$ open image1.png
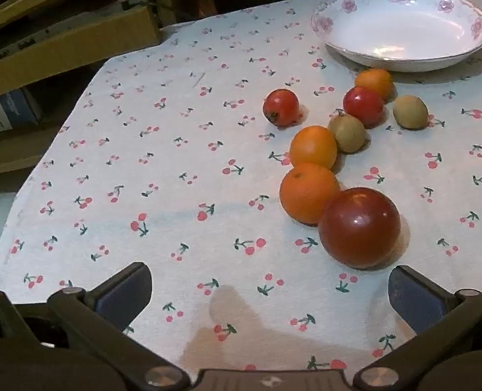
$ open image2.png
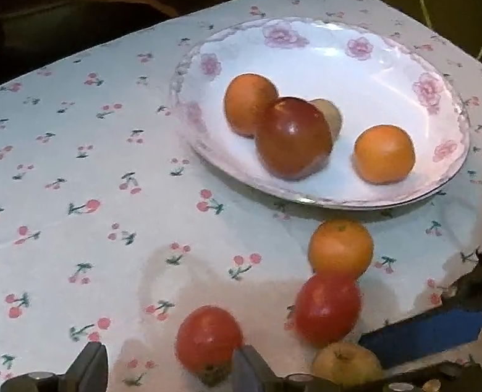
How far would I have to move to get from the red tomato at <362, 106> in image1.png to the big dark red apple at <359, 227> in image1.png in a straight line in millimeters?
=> 116 millimeters.
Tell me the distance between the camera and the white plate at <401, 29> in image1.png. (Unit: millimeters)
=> 336 millimeters.
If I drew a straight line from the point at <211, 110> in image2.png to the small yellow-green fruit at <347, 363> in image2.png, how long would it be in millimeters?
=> 171 millimeters.
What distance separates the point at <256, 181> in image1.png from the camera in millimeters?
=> 249 millimeters.
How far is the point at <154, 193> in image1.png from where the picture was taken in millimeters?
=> 262 millimeters.
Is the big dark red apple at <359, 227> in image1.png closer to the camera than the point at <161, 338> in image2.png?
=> Yep.
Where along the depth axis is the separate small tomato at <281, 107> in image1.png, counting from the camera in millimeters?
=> 270 millimeters.
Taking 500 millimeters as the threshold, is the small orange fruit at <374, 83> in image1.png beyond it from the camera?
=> Nope.
